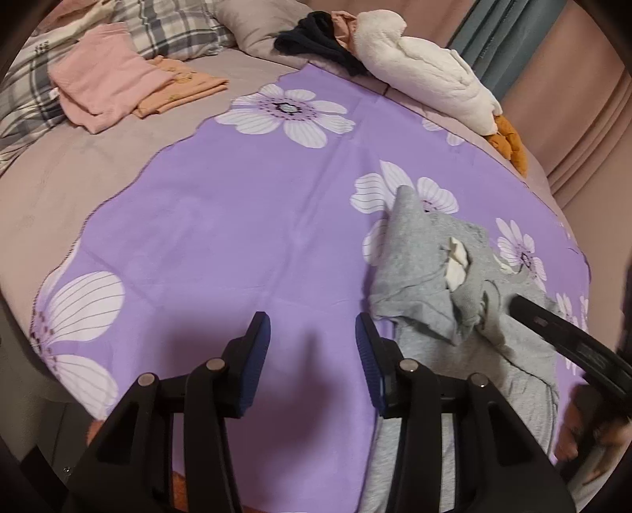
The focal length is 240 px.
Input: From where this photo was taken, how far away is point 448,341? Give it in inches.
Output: About 8 in.
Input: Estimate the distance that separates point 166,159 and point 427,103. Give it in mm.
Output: 605 mm
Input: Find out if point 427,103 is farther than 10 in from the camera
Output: Yes.
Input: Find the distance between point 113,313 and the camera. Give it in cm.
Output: It's 13 cm away.
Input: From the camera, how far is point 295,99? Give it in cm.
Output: It's 40 cm away.
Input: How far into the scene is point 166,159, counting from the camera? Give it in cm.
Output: About 23 cm.
